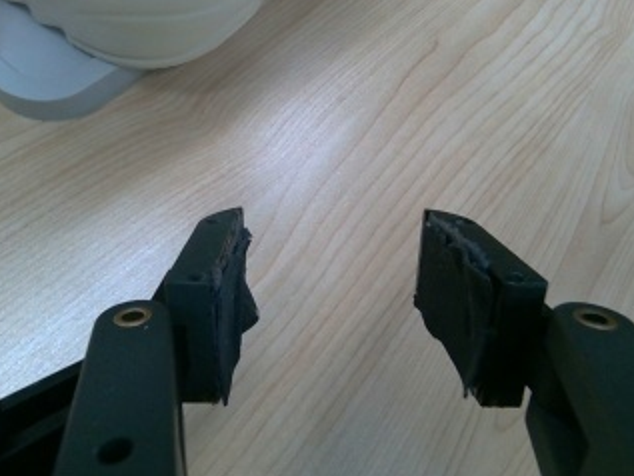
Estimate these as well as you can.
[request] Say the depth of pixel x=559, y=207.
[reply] 227 mm
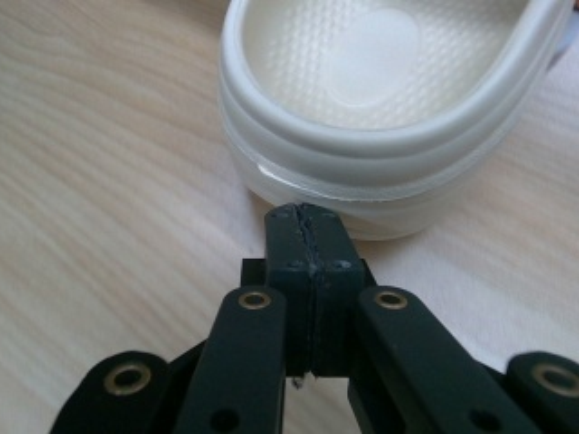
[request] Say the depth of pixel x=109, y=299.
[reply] 141 mm
